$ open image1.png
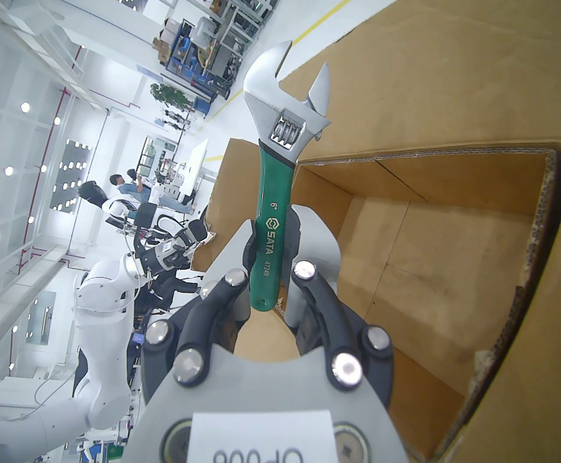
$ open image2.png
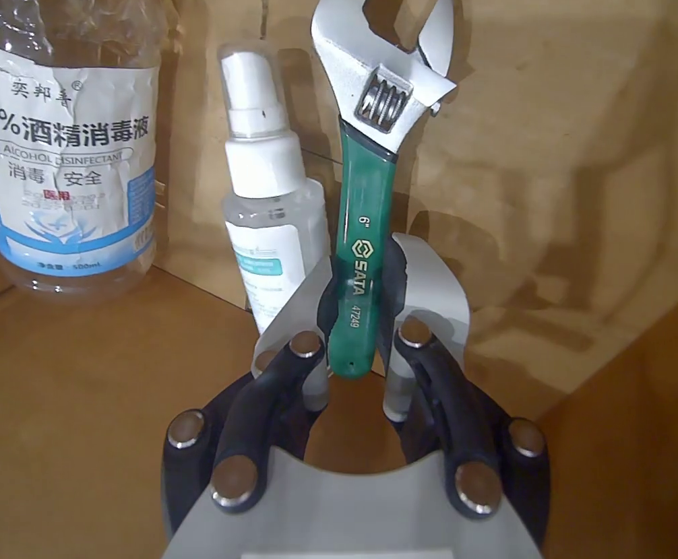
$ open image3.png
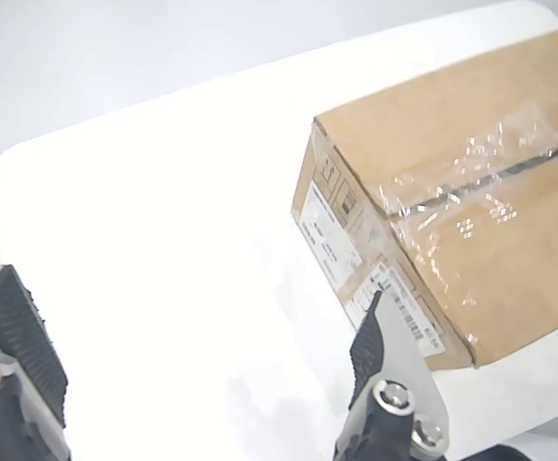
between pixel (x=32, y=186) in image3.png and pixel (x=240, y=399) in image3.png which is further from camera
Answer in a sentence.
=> Of pixel (x=32, y=186) in image3.png and pixel (x=240, y=399) in image3.png, the more distant from the viewpoint is pixel (x=32, y=186) in image3.png.
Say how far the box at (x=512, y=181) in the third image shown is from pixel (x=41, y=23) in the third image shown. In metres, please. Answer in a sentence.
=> The estimated distance from pixel (x=41, y=23) in the third image shown to the box at (x=512, y=181) in the third image shown is 2.02 m.
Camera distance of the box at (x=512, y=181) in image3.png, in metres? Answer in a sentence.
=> The camera is separated from the box at (x=512, y=181) in image3.png by 0.33 m.
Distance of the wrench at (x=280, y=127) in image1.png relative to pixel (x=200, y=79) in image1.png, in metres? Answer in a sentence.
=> The distance from pixel (x=200, y=79) in image1.png to the wrench at (x=280, y=127) in image1.png is 5.37 m.
